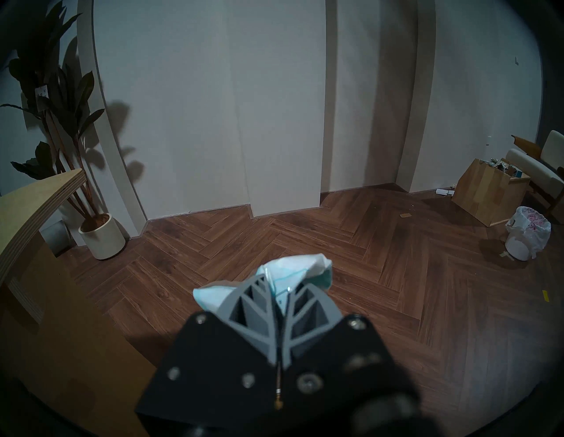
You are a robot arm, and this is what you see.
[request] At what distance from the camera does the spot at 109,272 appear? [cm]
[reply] roughly 109.8 cm
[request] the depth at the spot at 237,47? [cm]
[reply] roughly 95.5 cm
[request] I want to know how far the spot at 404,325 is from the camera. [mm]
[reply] roughly 796 mm
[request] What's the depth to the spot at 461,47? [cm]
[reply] roughly 109.5 cm
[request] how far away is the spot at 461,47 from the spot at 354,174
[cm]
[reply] roughly 124.4 cm
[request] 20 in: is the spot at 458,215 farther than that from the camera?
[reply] yes
